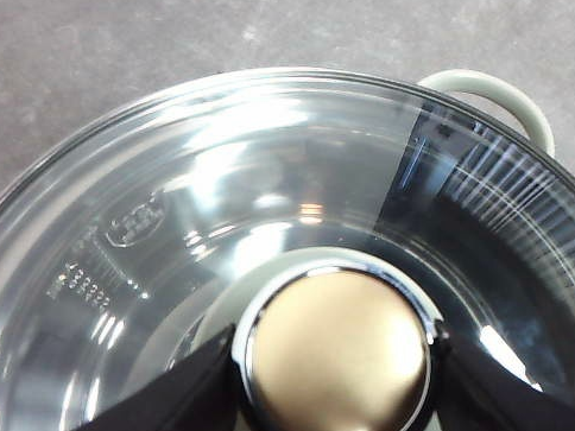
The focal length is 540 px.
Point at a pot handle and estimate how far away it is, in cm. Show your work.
Location: (475, 82)
Opposite edges: (441, 71), (551, 131)
Size in pixels = sqrt((551 - 441)^2 + (131 - 71)^2) = 125 px
Real size ≈ 5.6 cm
Depth = focal length * real size / size in pixels = 540 * 5.6 / 125 = 24.2 cm
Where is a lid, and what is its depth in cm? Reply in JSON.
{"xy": [93, 278], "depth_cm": 20.5}
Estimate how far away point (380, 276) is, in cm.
11.4
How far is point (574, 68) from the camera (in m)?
0.414
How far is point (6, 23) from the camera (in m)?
0.374
